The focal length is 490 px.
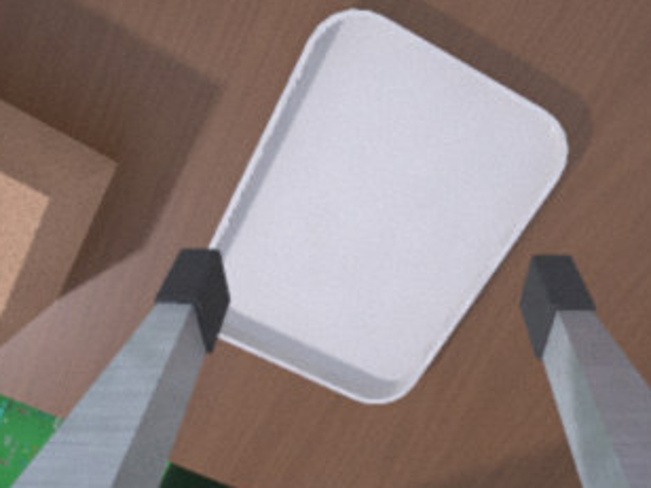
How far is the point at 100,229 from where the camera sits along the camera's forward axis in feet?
1.255

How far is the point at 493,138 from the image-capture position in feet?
1.032

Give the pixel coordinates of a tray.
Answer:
(379, 205)

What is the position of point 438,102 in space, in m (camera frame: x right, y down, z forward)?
(0.077, -0.096, 0.309)

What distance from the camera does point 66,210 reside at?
1.061 feet

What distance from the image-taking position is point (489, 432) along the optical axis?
16.66 inches

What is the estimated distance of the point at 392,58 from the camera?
301mm

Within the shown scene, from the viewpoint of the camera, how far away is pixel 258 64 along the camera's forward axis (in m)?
0.316

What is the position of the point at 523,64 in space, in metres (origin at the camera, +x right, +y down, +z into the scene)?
(0.130, -0.119, 0.295)

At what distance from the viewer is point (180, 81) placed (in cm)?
32.8

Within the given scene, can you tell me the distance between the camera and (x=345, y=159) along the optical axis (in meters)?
0.334
